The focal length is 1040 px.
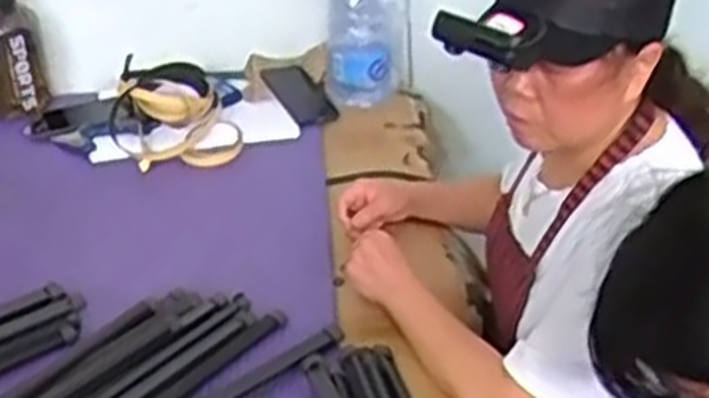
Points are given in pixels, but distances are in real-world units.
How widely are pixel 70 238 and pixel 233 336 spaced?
0.445m

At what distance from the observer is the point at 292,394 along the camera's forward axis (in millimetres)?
1089

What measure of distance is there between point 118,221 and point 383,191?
403mm

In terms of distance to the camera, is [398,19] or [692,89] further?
[398,19]

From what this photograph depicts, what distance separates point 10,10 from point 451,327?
1.000m

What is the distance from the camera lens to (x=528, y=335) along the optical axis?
3.849 ft

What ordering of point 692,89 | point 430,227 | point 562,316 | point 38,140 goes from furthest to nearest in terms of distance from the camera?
point 38,140 > point 430,227 > point 692,89 > point 562,316

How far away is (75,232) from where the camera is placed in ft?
4.997

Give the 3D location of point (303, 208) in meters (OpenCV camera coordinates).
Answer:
(-0.072, 0.014, 1.476)

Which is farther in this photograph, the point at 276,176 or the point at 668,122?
the point at 276,176

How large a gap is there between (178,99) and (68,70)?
36.4 centimetres

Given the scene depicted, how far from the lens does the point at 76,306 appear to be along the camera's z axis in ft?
4.095

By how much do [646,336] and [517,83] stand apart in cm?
30.7

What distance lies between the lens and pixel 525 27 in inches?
38.64

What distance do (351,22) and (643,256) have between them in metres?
0.957

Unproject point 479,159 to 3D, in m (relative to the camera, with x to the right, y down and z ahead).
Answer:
(0.242, -0.077, 2.011)

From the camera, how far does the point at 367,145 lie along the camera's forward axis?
1.698m

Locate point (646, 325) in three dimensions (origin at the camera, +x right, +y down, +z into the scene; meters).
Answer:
(0.243, 0.106, 0.875)

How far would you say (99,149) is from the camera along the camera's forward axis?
64.42 inches

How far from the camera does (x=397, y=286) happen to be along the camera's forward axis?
1.211 meters

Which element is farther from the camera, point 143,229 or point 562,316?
point 143,229

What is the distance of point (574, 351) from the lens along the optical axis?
42.18 inches

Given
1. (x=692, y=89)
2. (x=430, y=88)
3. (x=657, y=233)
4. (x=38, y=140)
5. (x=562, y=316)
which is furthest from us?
(x=430, y=88)
